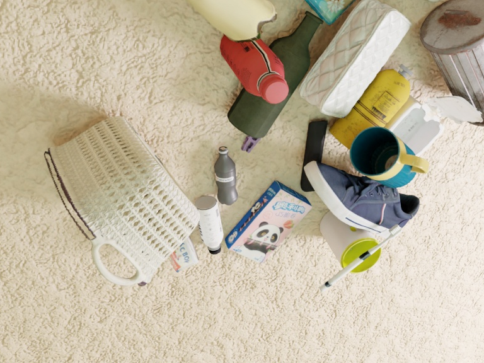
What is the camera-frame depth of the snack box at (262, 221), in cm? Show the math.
Edge pixels: (295, 191), (240, 255)
True size parallel to the image plane ≈ 15.5 cm
Size in the image = sqrt((295 - 240)^2 + (255 - 191)^2) = 84 px
Focal length ≈ 580 px
Distance = focal length * true size / size in the image = 580 * 15.5 / 84 = 107.0 cm
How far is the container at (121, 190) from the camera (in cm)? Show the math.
Edge pixels: (74, 137), (150, 280)
True size parallel to the image plane ≈ 23.2 cm
Size in the image = sqrt((150 - 74)^2 + (280 - 137)^2) = 162 px
Distance = focal length * true size / size in the image = 580 * 23.2 / 162 = 83.1 cm
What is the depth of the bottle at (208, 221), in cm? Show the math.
Edge pixels: (204, 195), (216, 254)
True size parallel to the image plane ≈ 10.7 cm
Size in the image = sqrt((216 - 204)^2 + (254 - 195)^2) = 60 px
Distance = focal length * true size / size in the image = 580 * 10.7 / 60 = 103.4 cm
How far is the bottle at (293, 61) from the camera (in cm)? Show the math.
Edge pixels: (315, 15), (242, 133)
True size parallel to the image plane ≈ 21.4 cm
Size in the image = sqrt((315 - 242)^2 + (133 - 15)^2) = 139 px
Distance = focal length * true size / size in the image = 580 * 21.4 / 139 = 89.3 cm
